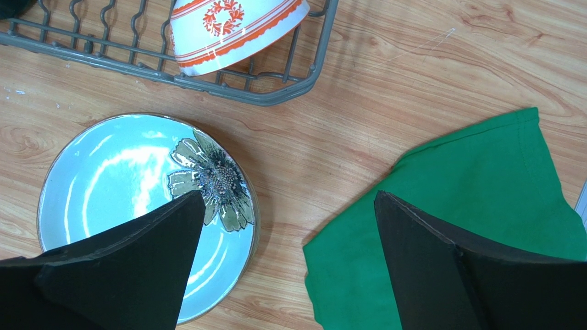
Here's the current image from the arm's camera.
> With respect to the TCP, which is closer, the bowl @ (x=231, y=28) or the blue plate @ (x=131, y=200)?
bowl
